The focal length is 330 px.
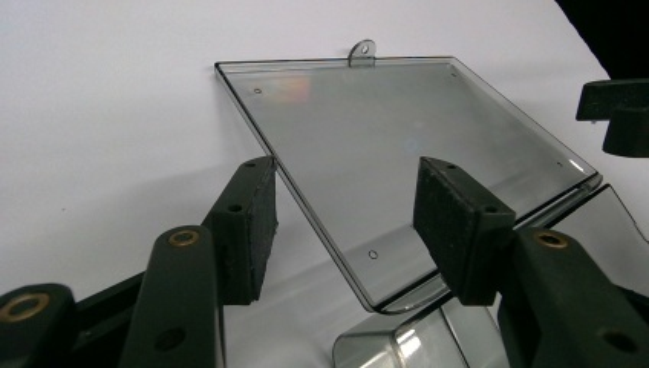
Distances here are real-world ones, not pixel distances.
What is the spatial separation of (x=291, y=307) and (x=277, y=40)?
0.135 meters

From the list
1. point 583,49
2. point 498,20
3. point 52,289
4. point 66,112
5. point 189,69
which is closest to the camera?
point 52,289

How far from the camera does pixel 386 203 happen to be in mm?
167

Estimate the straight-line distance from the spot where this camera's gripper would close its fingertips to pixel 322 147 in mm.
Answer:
56

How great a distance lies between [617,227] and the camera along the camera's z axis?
188mm

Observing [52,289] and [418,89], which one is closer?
[52,289]

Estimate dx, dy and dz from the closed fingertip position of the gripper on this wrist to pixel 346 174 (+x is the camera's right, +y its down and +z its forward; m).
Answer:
(0.001, -0.007, 0.051)

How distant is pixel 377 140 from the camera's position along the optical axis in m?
0.182

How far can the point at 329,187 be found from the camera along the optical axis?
15.5 cm

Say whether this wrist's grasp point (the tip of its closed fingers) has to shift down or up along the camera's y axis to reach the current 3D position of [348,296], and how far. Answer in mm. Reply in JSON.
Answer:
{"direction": "down", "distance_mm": 45}

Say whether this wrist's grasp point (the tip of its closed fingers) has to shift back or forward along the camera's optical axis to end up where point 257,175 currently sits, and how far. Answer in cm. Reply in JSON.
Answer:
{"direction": "back", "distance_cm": 2.0}

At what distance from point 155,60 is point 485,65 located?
25.3 cm

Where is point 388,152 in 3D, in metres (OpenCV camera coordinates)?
(0.035, -0.017, 0.182)

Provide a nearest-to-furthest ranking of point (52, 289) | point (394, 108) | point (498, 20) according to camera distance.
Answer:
point (52, 289)
point (394, 108)
point (498, 20)

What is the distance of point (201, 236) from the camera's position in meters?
0.068

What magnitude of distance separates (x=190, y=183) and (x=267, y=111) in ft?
0.168

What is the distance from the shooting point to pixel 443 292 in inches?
3.98

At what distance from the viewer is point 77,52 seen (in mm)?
127

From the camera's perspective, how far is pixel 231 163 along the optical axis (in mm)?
138

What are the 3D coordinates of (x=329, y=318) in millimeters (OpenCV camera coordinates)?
(2, 53, 131)

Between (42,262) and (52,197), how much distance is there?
0.069ft

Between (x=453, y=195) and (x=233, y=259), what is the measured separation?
5.4cm

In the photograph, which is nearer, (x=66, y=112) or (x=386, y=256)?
(x=66, y=112)

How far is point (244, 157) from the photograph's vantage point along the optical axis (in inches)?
5.56

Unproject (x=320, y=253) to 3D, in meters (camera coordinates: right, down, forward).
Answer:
(-0.002, 0.029, 0.140)

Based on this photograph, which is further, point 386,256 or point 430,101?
point 430,101

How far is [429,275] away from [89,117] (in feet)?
0.422
